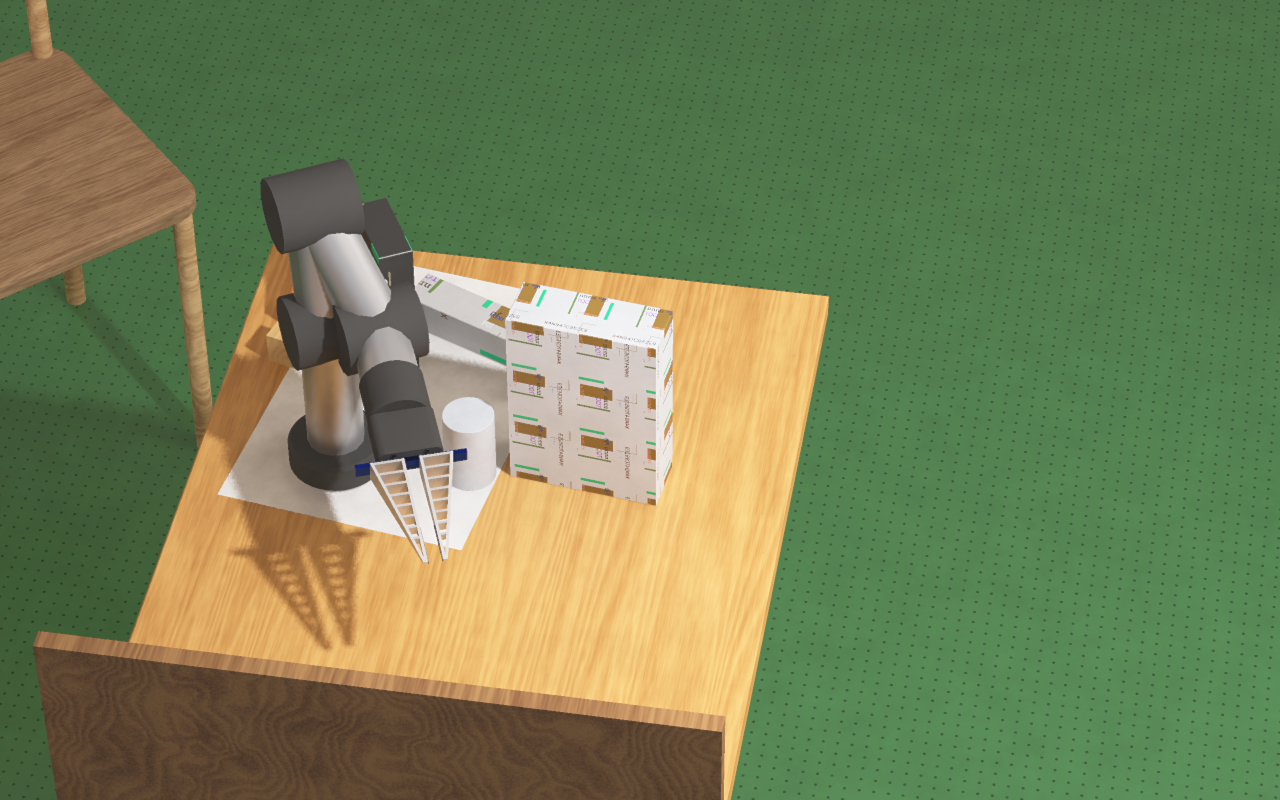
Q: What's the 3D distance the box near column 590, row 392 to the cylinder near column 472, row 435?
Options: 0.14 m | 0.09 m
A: 0.14 m
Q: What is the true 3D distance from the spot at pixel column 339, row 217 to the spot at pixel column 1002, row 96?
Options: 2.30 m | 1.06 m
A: 2.30 m
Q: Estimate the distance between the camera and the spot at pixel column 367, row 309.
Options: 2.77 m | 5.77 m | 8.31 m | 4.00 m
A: 4.00 m
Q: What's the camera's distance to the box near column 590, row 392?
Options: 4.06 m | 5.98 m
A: 4.06 m
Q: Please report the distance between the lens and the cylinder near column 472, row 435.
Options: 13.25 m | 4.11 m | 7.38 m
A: 4.11 m
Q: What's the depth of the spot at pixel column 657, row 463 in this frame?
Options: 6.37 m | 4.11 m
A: 4.11 m
